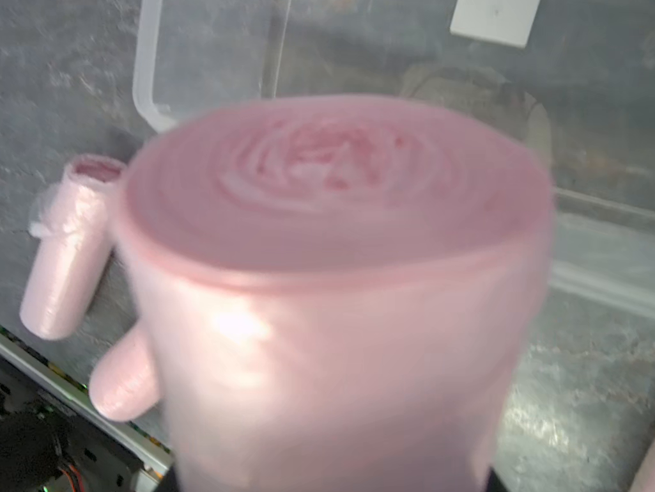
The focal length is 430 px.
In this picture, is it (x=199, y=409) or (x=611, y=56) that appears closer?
(x=199, y=409)

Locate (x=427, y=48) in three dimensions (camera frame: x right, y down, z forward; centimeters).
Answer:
(5.6, -10.3, 23.2)

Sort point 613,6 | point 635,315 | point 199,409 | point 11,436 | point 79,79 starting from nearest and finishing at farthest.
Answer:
point 199,409
point 613,6
point 635,315
point 79,79
point 11,436

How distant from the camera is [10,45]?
341mm

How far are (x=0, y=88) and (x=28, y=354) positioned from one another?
223 mm

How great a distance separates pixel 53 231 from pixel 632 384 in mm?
358

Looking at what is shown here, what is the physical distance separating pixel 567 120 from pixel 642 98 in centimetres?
3.3

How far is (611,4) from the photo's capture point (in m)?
0.200

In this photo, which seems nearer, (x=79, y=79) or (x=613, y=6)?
(x=613, y=6)

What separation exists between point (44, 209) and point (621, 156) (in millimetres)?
351

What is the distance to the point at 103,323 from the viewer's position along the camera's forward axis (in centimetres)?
35.6

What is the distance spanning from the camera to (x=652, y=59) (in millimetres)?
200

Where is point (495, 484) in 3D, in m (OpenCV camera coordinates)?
(0.027, 0.035, 0.073)

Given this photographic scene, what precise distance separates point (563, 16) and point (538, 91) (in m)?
0.036

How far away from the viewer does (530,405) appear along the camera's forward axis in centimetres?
25.1

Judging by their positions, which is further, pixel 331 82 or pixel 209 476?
pixel 331 82

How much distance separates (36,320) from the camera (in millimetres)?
324

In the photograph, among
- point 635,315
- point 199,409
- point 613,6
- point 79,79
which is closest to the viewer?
point 199,409

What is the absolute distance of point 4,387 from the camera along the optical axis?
0.402m

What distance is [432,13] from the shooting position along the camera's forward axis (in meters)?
0.227

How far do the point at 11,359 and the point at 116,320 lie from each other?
0.139 metres

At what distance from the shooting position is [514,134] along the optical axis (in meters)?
0.226

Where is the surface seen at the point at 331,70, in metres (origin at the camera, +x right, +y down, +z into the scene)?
(0.002, -0.100, 0.253)
